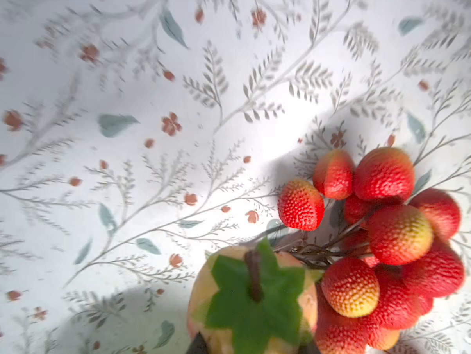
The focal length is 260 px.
The strawberry-like fruit seen at (x=334, y=168) appears at a camera distance of 199 mm.
To fit around the red fruit seen at (x=301, y=200), the fingers should spread 35 mm.
The range from the camera to the red fruit seen at (x=301, y=200) is 197 mm.
The red fruit seen at (x=301, y=200) and the strawberry-like fruit seen at (x=334, y=168) sit about 34 mm from each other.
